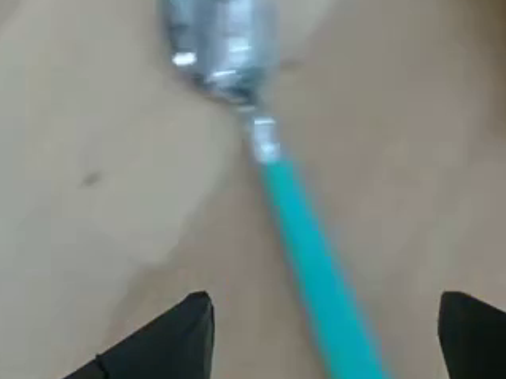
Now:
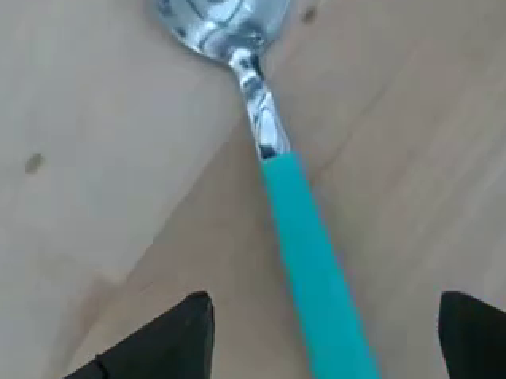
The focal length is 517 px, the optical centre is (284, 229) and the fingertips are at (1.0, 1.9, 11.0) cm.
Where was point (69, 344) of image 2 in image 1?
[123, 315]
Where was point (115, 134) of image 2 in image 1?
[151, 155]
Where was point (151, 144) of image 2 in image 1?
[178, 161]
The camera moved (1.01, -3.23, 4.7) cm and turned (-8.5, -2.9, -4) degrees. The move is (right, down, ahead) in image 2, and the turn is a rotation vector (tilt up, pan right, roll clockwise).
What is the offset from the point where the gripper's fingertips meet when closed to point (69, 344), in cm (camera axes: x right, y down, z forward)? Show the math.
In image 1: (123, 315)
Lens distortion: small
Corrected for the turn = (123, 315) rotated by (8.5, 2.9, 4) degrees = (150, 227)
Parallax in y = 227 - 344 = -117 px
Pixels from centre = 227 - 229 = -2 px
Depth = (focal length * move down - pixels from centre * move ahead) / parallax = (517 * (-3.23) - (-2) * 4.7) / (-117) = (-1669.91 - (-9.4)) / (-117) = -1660.51 / (-117) = 14.2 cm
Right of the camera = (x - centre x) * depth / focal length = (69 - 284) * 14.2 / 517 = -5.9 cm
Down from the camera = (y - centre y) * depth / focal length = (344 - 229) * 14.2 / 517 = 3.2 cm
Offset = (right, down, depth) - fingertips = (-5.9, 3.2, 14.2) - (1.0, 1.9, 11.0) = (-6.9, 1.3, 3.2) cm
Between the fingers? no
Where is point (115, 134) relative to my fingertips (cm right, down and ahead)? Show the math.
In image 1: (151, 155)
Lens distortion: small
Corrected for the turn = (151, 155) rotated by (8.5, 2.9, 4) degrees = (183, 67)
Parallax in x = 183 - 115 = 68 px
Pixels from centre = 183 - 284 = -101 px
Depth = (focal length * move right - pixels from centre * move ahead) / parallax = (517 * 1.01 - (-101) * 4.7) / 68 = (522.17 - (-474.7)) / 68 = 996.87 / 68 = 14.7 cm
Right of the camera = (x - centre x) * depth / focal length = (115 - 284) * 14.7 / 517 = -4.8 cm
Down from the camera = (y - centre y) * depth / focal length = (134 - 229) * 14.7 / 517 = -2.7 cm
Offset = (right, down, depth) - fingertips = (-4.8, -2.7, 14.7) - (1.0, 1.9, 11.0) = (-5.8, -4.6, 3.7) cm
Between the fingers? no
